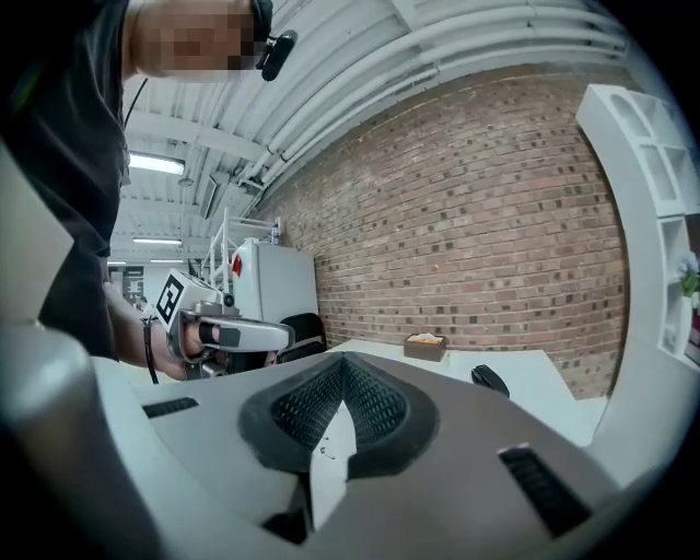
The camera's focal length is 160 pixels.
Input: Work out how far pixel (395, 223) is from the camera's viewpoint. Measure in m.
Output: 1.027
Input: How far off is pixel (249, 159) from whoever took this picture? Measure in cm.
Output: 150.3
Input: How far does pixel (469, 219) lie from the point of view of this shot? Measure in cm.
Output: 75.5
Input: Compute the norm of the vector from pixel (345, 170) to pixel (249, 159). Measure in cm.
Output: 119.7
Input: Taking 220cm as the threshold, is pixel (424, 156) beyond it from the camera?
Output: No.
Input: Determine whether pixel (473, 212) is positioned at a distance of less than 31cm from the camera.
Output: No.
